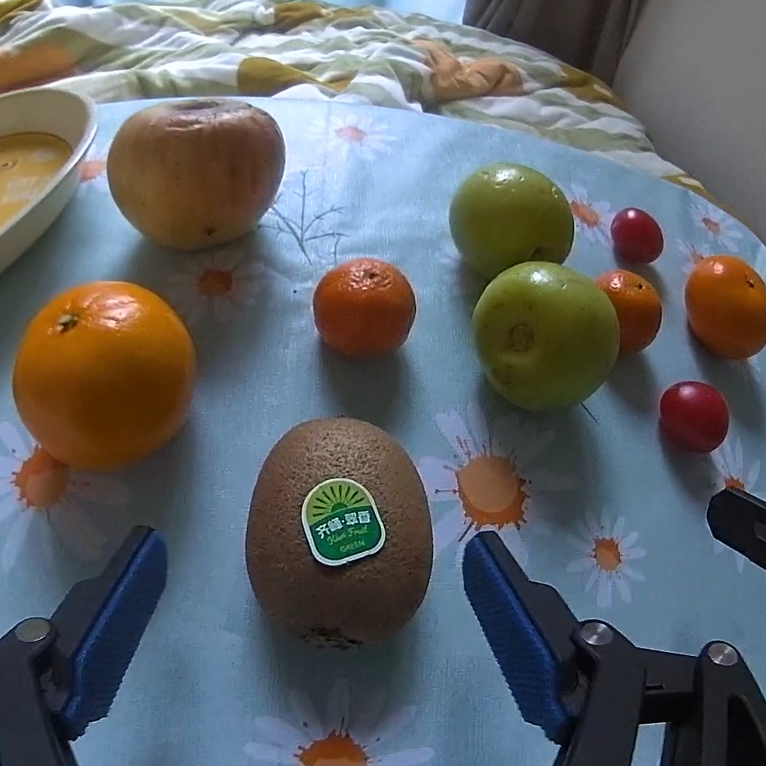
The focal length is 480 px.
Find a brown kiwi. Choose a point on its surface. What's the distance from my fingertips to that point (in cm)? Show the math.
Where the fingertips would meet: at (315, 535), depth: about 13.1 cm
Brown kiwi: at (357, 602), depth: about 10.5 cm
Forward = object depth - fingertip depth = 10.5 - 13.1 = -2.6 cm
Right of the fingertips: about 1.0 cm
Down from the fingertips: about 1.0 cm
Total distance = sqrt(forward^2 + right^2 + down^2) = sqrt((-2.6)^2 + 1.0^2 + 1.0^2) = 3.0 cm
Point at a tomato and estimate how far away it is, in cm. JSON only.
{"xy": [691, 412], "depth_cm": 15.3}
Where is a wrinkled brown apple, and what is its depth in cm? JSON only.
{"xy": [192, 169], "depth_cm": 14.9}
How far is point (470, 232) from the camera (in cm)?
17.6
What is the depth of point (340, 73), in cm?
65.5
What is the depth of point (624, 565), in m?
0.142
